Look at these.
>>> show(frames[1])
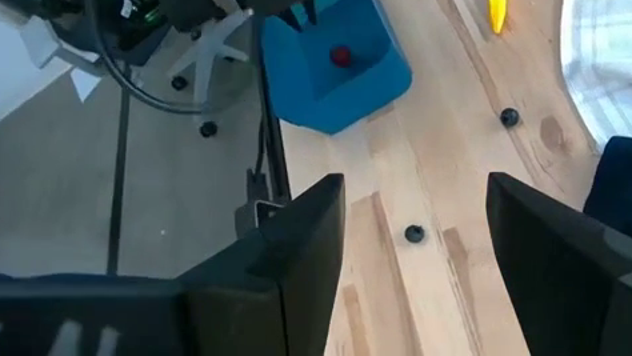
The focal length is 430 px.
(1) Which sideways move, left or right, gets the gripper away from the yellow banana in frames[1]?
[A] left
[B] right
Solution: [A] left
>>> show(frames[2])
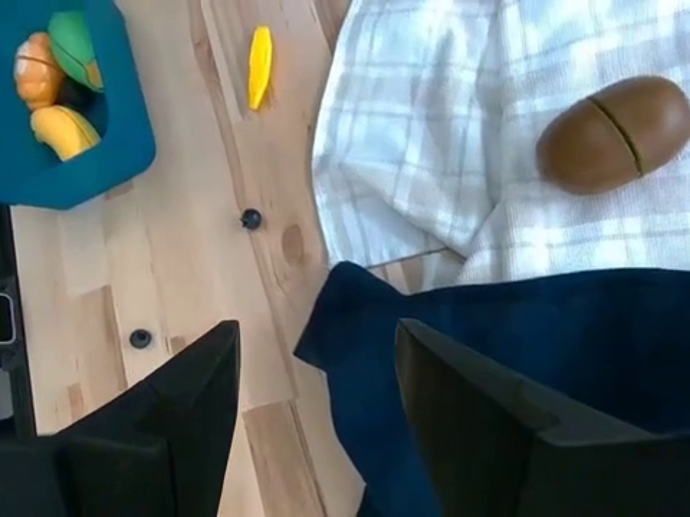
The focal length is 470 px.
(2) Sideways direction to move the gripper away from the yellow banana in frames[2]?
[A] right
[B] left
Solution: [A] right
